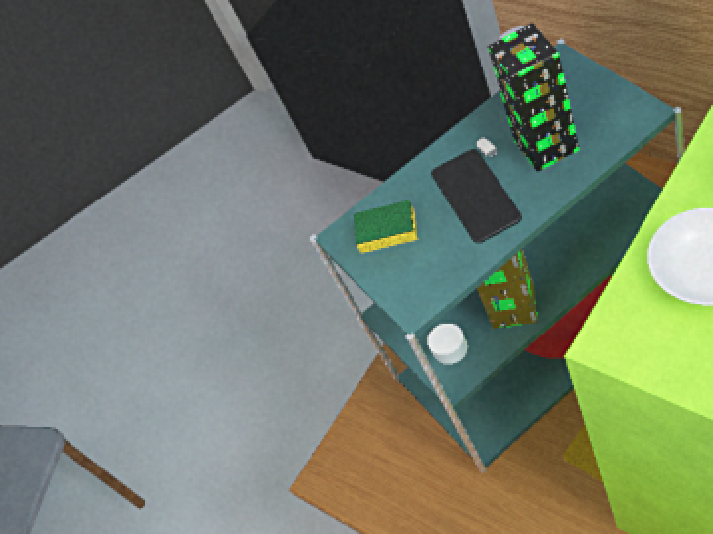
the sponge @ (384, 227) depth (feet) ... 4.5
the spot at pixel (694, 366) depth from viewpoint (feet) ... 3.4
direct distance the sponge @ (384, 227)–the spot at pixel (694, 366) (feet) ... 1.6
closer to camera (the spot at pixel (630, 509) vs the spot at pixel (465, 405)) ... spot at pixel (630, 509)
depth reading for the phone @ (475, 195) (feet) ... 4.5
